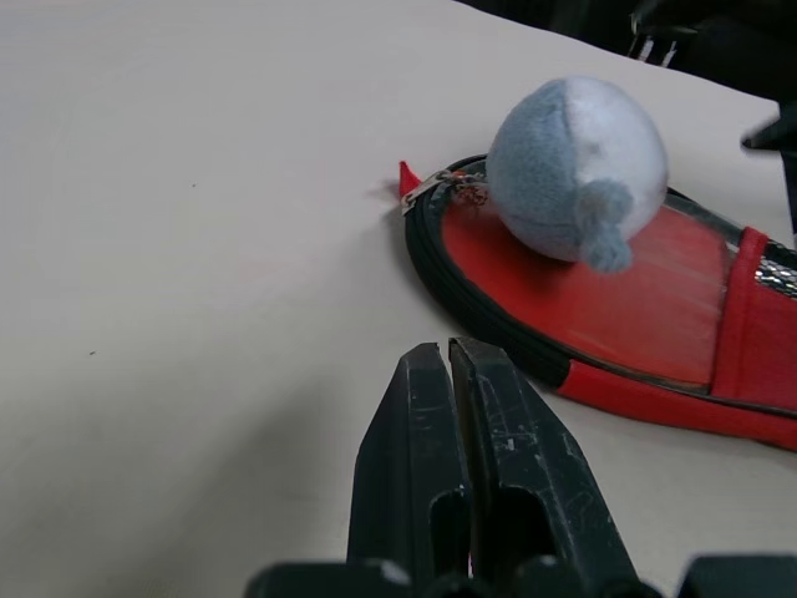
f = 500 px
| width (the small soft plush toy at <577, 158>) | 70mm. |
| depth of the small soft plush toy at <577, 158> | 177mm. |
